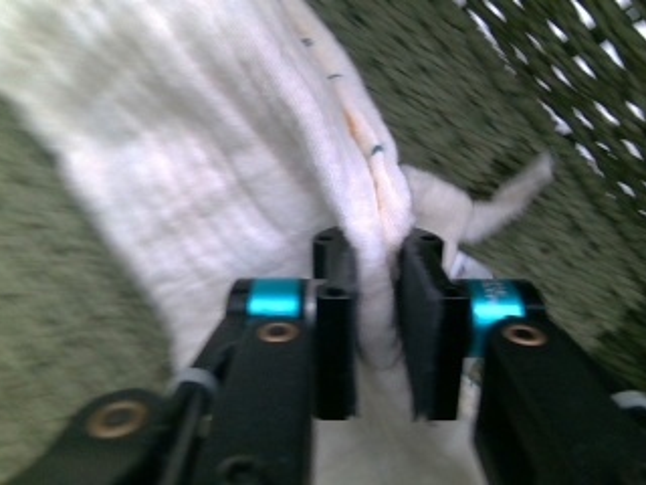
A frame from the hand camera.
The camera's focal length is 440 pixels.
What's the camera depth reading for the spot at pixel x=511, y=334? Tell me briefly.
About 0.070 m.
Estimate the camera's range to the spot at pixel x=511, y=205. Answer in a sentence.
The depth is 0.136 m.
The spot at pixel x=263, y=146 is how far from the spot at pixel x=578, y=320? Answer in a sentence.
The distance is about 0.114 m.
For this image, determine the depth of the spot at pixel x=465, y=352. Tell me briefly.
0.078 m.
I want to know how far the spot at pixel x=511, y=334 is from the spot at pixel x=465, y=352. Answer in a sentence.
The distance is about 0.010 m.
